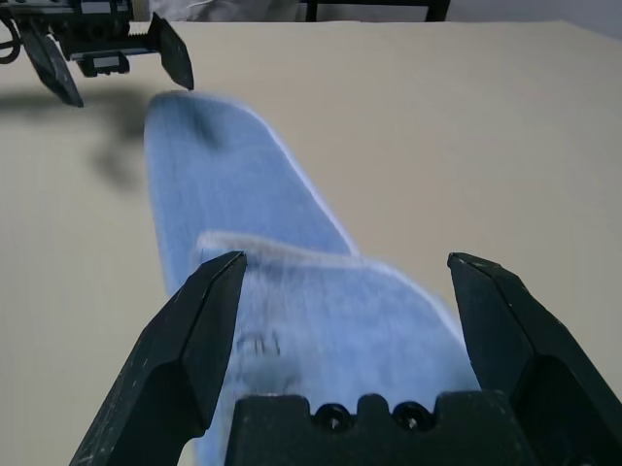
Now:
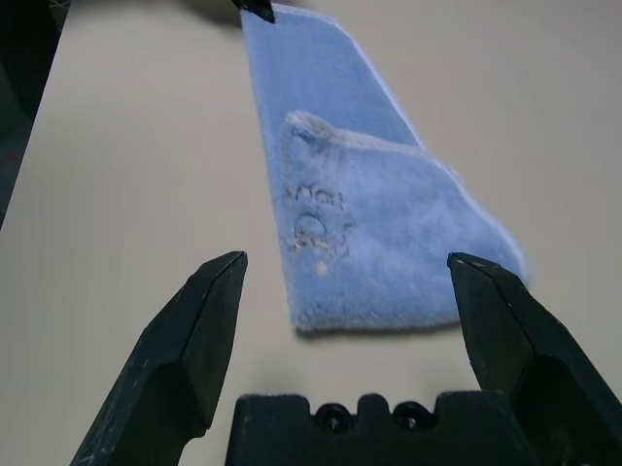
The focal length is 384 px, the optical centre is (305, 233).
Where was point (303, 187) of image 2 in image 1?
hidden
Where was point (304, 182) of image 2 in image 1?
hidden
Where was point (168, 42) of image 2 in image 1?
[51, 169]
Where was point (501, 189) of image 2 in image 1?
hidden
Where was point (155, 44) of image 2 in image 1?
[33, 175]
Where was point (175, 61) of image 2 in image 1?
[58, 194]
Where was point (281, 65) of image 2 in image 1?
[186, 175]
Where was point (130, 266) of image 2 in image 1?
out of view
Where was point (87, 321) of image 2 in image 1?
out of view
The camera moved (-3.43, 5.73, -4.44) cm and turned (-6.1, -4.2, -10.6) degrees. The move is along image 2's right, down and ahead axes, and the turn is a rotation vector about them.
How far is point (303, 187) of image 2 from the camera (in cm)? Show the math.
Same point in image 1: hidden, so can't triangulate
Estimated depth ≈ 23.1 cm
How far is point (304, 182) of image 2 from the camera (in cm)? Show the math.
Same point in image 1: hidden, so can't triangulate
Estimated depth ≈ 23.4 cm
